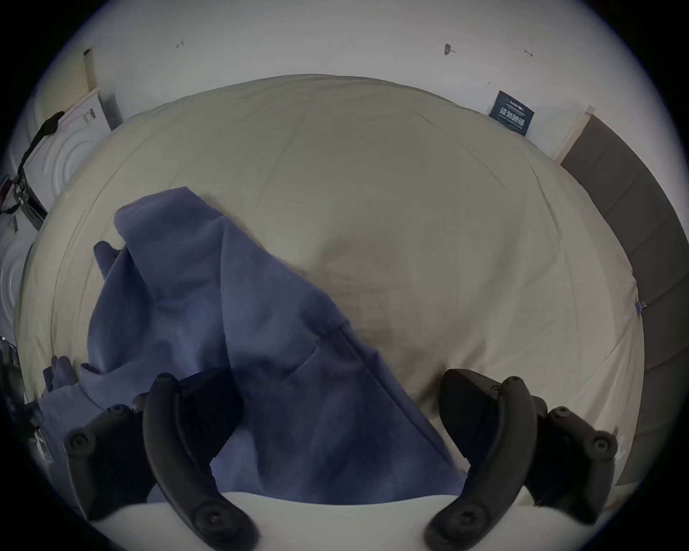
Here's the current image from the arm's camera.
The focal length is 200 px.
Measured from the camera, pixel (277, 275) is 8.9 cm away.
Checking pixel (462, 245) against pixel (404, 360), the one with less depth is pixel (404, 360).
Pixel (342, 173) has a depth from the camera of 15.5 cm.
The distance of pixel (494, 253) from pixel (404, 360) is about 11.3 cm.
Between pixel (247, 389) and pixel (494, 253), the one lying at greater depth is pixel (494, 253).
